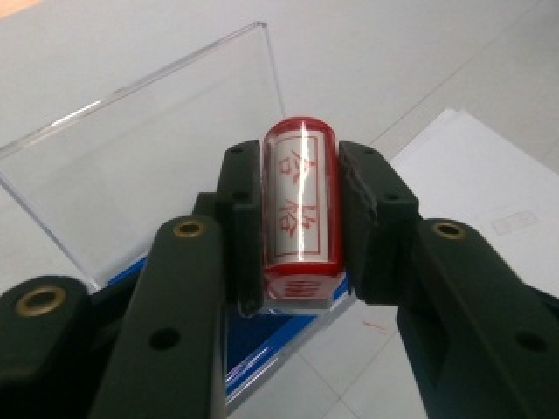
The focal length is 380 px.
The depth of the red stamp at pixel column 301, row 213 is 10 centimeters.
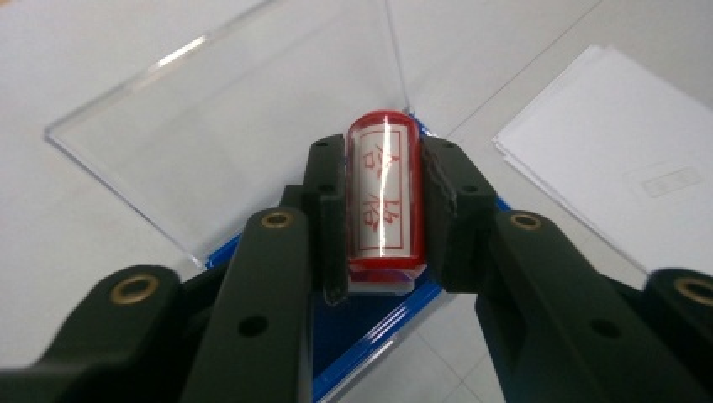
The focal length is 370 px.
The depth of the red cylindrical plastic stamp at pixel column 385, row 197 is 10 centimeters.
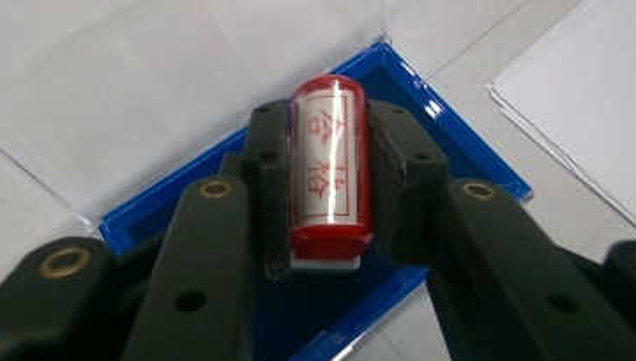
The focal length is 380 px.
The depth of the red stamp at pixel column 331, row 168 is 10 centimeters.
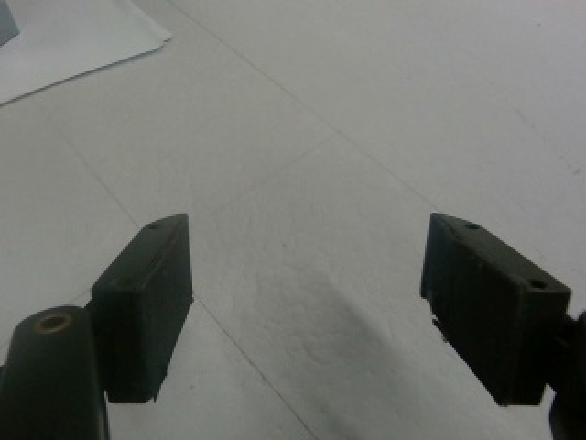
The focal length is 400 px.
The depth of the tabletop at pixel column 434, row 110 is 19 centimeters.
